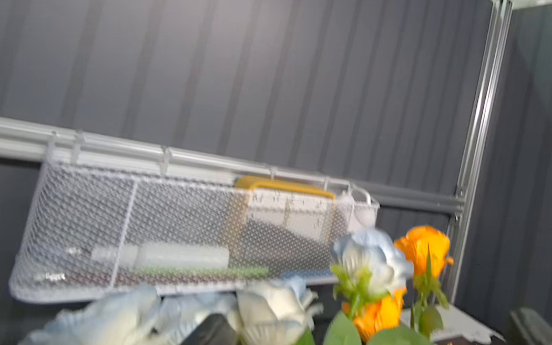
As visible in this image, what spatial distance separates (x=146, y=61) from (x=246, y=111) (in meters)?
0.134

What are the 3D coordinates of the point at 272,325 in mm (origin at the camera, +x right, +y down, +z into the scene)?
(1, 109, 297)

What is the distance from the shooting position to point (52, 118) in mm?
451

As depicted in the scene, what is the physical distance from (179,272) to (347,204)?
225 millimetres

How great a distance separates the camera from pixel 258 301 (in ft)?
0.992

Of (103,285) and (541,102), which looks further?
(541,102)

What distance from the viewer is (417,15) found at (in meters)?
0.624

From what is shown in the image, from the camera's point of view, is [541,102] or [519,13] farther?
[519,13]

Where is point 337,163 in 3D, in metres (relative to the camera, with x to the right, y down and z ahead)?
(0.109, -0.015, 0.611)

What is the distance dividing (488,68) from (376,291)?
63.3 centimetres

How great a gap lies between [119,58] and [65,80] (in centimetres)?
5.6

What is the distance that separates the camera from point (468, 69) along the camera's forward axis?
2.351 ft

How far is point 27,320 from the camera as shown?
1.601ft

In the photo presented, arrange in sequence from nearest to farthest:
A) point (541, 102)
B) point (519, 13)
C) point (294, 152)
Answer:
1. point (294, 152)
2. point (541, 102)
3. point (519, 13)

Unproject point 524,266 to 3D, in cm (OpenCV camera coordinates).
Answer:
(49.8, 18.2, 64.0)

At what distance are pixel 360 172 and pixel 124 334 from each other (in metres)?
0.442

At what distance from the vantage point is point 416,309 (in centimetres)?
39.0

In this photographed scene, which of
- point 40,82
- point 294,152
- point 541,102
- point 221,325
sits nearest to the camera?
point 221,325

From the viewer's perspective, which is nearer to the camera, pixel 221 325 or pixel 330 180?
pixel 221 325

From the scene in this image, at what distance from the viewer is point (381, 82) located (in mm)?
619

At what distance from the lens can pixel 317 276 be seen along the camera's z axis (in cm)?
49.7

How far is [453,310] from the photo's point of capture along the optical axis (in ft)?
2.285
